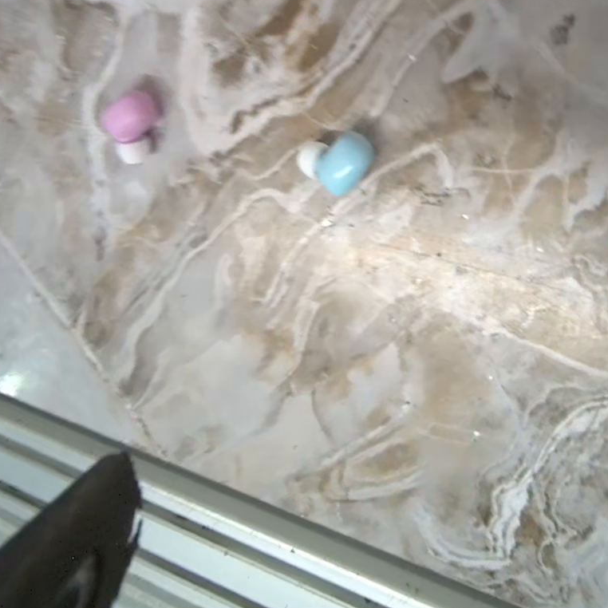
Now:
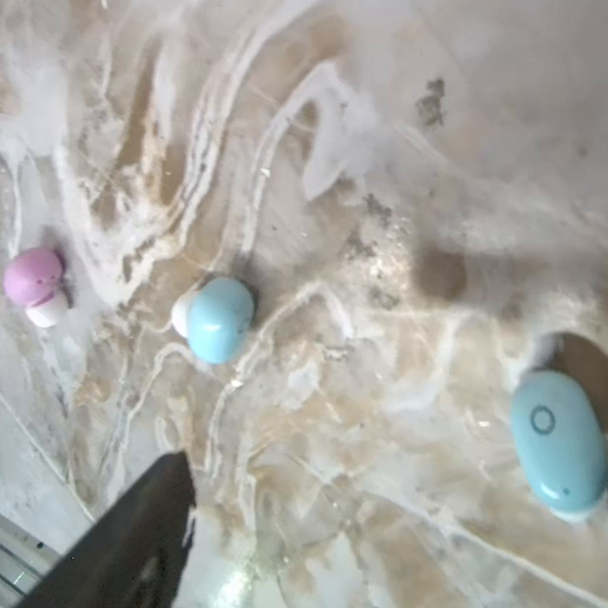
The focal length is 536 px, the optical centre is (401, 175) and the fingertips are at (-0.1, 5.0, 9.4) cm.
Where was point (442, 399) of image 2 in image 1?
[512, 232]
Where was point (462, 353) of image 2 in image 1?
[536, 199]
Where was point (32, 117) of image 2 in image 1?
out of view
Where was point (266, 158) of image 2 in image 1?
[416, 48]
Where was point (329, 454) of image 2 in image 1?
[400, 279]
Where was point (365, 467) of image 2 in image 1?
[431, 287]
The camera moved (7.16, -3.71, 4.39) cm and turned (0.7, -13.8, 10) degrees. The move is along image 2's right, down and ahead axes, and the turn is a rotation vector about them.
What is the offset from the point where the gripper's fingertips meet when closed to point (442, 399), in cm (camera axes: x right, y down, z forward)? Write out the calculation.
Same point in image 1: (512, 232)
Lens distortion: small
Without the rotation = (512, 232) rotated by (-0.7, 13.8, -10) degrees = (666, 210)
Shift in x = 666 - 442 = 224 px
Pixels from centre = 666 - 401 = 265 px
Depth = (focal length · move right - pixels from centre · move ahead) / shift = (536 · 7.16 - 265 · 4.39) / 224 = (3837.76 - 1163.35) / 224 = 2674.41 / 224 = 11.9 cm
Right of the camera ≈ 0.9 cm
Down from the camera ≈ 4.7 cm
From the fingertips = (right, down, depth) - fingertips = (0.9, 4.7, 11.9) - (-0.1, 5.0, 9.4) = (1.0, -0.3, 2.5) cm
Is that point where the fingertips would close? no
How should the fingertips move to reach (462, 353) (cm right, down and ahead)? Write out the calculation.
Same point in image 1: (536, 199)
Lens distortion: small
Without the rotation = (536, 199) rotated by (-0.7, 13.8, -10) degrees = (688, 170)
Shift in x = 688 - 462 = 226 px
Pixels from centre = 688 - 401 = 287 px
Depth = (focal length · move right - pixels from centre · move ahead) / shift = (536 · 7.16 - 287 · 4.39) / 226 = (3837.76 - 1259.93) / 226 = 2577.83 / 226 = 11.4 cm
Right of the camera ≈ 1.3 cm
Down from the camera ≈ 3.5 cm
From the fingertips = (right, down, depth) - fingertips = (1.3, 3.5, 11.4) - (-0.1, 5.0, 9.4) = (1.4, -1.5, 2.0) cm
Is that point where the fingertips would close? no
